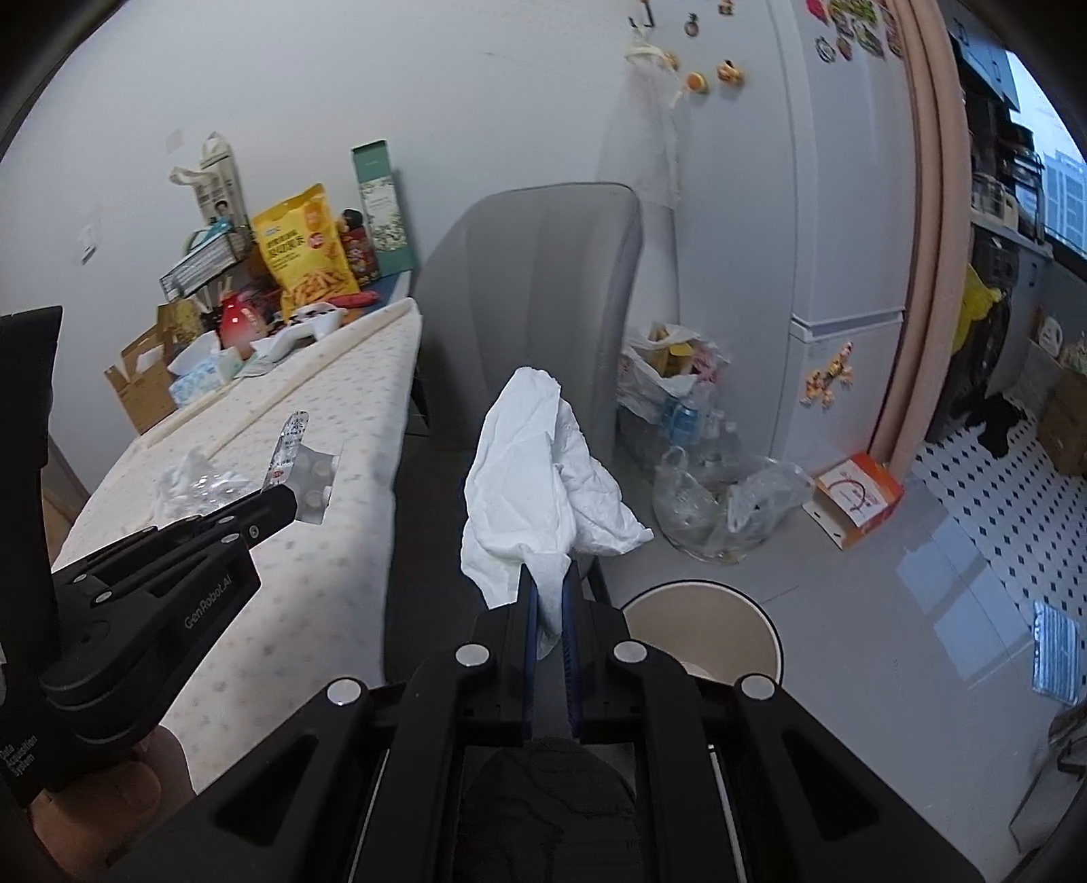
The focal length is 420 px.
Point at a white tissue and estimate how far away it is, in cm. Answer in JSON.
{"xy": [537, 498], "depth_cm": 13.3}
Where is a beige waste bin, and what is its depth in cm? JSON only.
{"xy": [711, 627], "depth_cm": 57.1}
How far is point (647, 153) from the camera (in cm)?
85.5
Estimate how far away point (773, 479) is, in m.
0.85
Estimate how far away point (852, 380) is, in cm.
82.5
